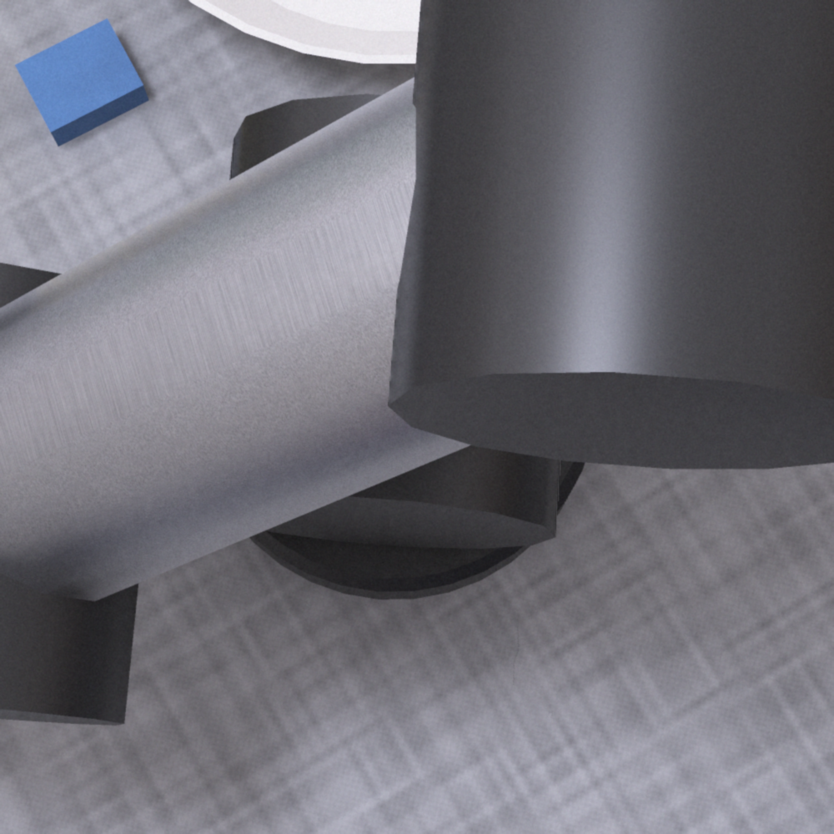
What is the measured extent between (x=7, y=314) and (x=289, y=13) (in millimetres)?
258

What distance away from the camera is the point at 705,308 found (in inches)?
15.45

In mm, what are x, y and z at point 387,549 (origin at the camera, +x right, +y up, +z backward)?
(-10, -43, -701)

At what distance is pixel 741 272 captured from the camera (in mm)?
394

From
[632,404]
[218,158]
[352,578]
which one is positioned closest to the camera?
[632,404]

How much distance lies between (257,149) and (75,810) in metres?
0.244

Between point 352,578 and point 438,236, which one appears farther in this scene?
point 352,578

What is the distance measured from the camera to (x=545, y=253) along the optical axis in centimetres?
40.0

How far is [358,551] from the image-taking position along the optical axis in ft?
2.299

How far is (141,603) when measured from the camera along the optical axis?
0.732m

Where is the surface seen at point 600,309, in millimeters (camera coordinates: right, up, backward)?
(34, 20, -393)

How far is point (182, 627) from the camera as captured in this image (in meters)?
0.731

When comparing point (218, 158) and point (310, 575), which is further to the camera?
point (218, 158)

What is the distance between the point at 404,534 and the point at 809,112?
269 millimetres

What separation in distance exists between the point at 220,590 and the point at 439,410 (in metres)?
0.307

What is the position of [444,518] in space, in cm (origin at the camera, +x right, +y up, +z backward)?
(0.8, -2.9, -60.4)

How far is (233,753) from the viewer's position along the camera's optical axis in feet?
2.373

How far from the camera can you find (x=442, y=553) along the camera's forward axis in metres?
0.701

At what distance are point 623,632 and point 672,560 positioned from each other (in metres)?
0.030

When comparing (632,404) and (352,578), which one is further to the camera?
(352,578)

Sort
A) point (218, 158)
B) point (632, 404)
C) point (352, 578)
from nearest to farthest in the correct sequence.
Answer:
point (632, 404) → point (352, 578) → point (218, 158)

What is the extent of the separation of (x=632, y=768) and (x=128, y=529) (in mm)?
267

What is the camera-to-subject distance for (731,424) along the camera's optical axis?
1.417 ft
